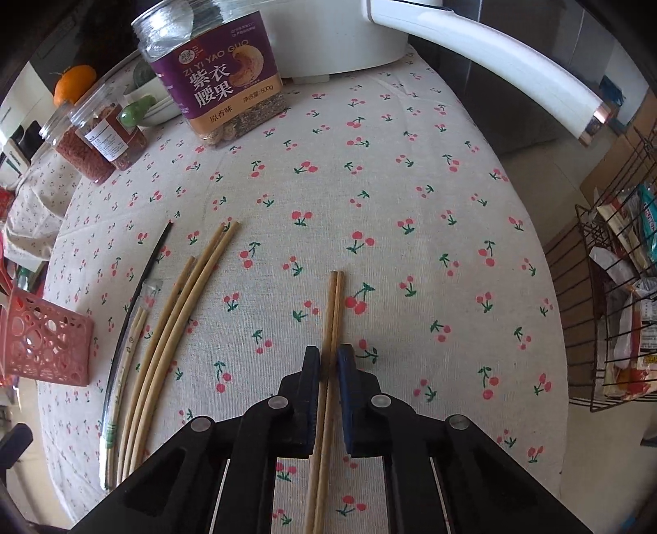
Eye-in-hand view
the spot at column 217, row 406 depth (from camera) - 13.4 cm.
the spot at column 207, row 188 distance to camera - 18.9 cm.
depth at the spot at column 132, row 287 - 17.1 cm.
